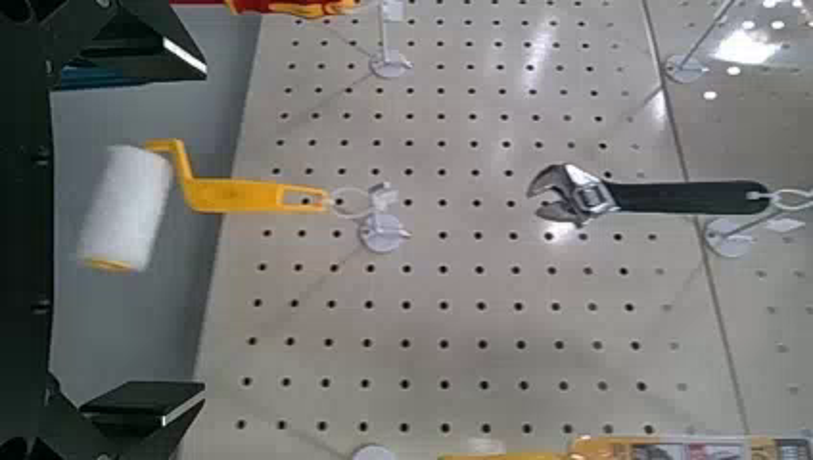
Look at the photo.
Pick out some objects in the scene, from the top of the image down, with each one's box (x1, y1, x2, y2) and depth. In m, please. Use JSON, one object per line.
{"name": "white pegboard hook", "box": [665, 0, 736, 82], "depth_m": 0.395}
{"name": "yellow paint roller", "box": [79, 140, 330, 272], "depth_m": 0.256}
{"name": "white pegboard hook", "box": [330, 182, 412, 253], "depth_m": 0.336}
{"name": "white pegboard hook", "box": [704, 209, 803, 259], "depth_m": 0.337}

